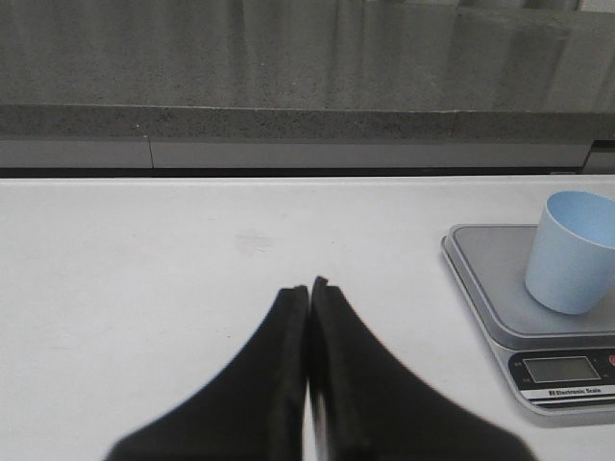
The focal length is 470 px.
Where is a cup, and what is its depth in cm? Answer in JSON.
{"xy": [571, 266], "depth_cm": 36.2}
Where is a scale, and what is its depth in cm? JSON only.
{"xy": [555, 357], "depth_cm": 37.8}
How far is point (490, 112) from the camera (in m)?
0.567
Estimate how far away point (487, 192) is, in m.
0.605
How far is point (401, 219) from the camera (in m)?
0.541
